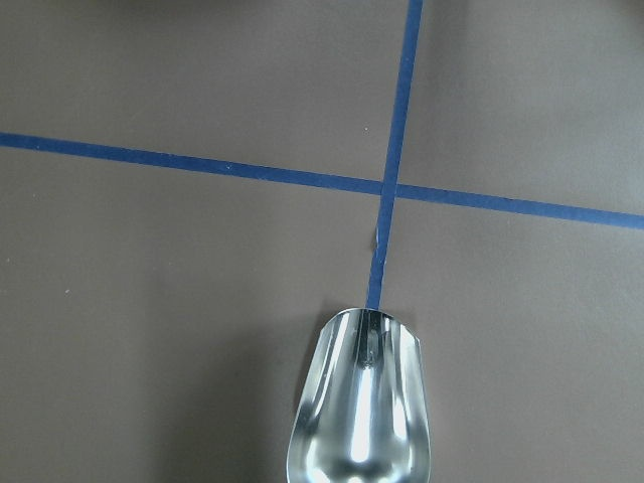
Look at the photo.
Q1. Estimate depth: point (152, 466). Measure in inches.
A1. ~13.8 inches

Q2. How far away does point (163, 34) sit from the point where this was shot? Measure in inches.
A2. ~13.2 inches

Q3. If I'm looking through this camera, how far away is point (370, 205)? Measure in inches.
A3. ~13.5 inches

Q4. What's the camera depth reading for point (372, 228)? Measure in inches.
A4. ~13.5 inches

Q5. Is point (330, 307) less than 6.6 inches away from where the picture was taken?
A5. No

Q6. Depth of point (470, 331) from the viewer? Measure in inches.
A6. ~13.7 inches

Q7. Give me the depth of point (534, 354). Measure in inches.
A7. ~13.7 inches

